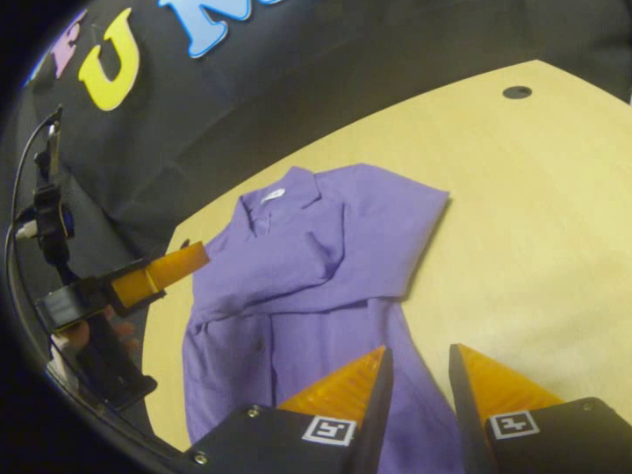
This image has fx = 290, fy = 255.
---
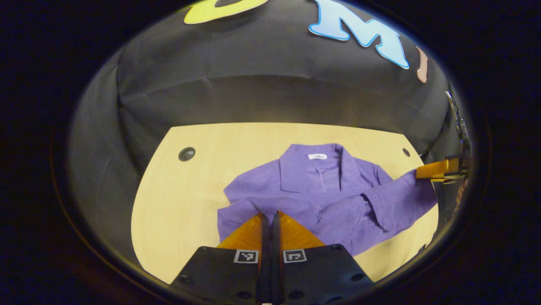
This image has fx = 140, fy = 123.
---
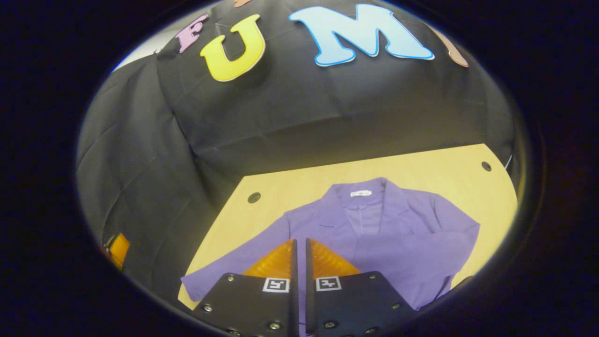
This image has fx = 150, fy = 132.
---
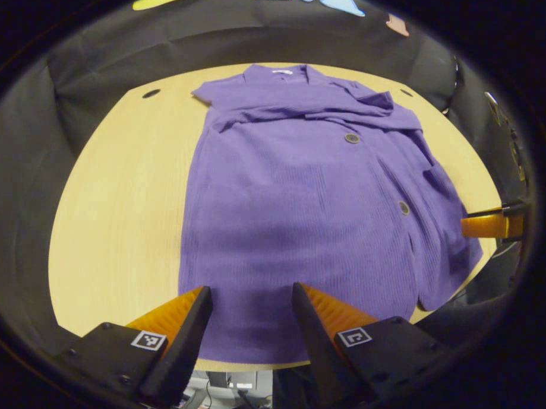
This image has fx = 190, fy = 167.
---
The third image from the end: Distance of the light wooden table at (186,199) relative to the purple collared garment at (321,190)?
~13.2 inches
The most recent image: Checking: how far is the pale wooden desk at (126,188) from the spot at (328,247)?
~11.1 inches
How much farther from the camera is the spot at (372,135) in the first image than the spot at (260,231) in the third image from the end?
16.2 inches
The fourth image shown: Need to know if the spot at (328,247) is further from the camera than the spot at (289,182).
no
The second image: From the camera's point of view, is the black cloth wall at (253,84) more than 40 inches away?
no
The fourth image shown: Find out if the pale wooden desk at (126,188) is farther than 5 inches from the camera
yes
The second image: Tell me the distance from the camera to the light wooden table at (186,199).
~10.9 inches
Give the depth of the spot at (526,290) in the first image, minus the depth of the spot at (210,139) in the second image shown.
-10.1 inches
